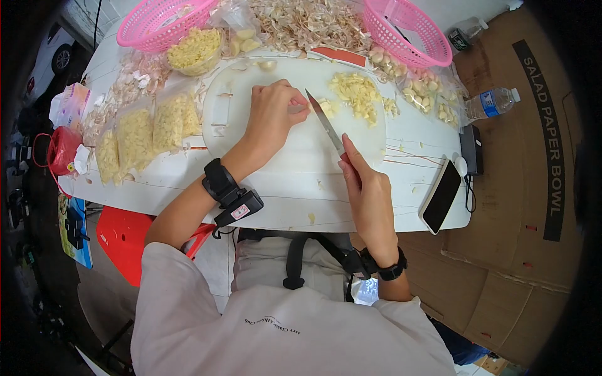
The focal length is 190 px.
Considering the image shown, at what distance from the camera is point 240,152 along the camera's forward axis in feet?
0.770

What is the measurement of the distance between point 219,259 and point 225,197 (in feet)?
2.917

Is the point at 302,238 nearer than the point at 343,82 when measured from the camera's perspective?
No

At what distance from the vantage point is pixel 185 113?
0.254m

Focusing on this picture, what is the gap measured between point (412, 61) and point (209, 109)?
42.2 cm

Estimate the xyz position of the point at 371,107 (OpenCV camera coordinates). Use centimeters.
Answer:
(13.3, -14.1, 29.9)

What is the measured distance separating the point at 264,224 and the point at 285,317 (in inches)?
5.78

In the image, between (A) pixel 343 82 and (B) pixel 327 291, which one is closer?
(A) pixel 343 82

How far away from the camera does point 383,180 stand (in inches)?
8.63

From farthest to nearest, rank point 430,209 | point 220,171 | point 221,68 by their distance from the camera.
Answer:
point 430,209
point 221,68
point 220,171

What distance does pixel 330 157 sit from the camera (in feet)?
1.009

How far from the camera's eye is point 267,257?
1.273 ft

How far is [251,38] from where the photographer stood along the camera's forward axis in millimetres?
260

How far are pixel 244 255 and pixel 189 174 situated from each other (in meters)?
0.229

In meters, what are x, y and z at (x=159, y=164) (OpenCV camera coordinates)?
(-0.233, -0.041, 0.266)

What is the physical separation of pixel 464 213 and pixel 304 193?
0.439 metres

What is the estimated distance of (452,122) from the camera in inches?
13.40

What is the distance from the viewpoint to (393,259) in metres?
0.233

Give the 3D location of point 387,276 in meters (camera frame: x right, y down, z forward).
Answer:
(0.139, 0.133, 0.245)

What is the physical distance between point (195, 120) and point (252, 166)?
0.441ft

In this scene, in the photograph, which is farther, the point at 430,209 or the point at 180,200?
the point at 430,209

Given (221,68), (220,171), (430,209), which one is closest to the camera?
(220,171)

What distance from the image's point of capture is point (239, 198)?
9.92 inches
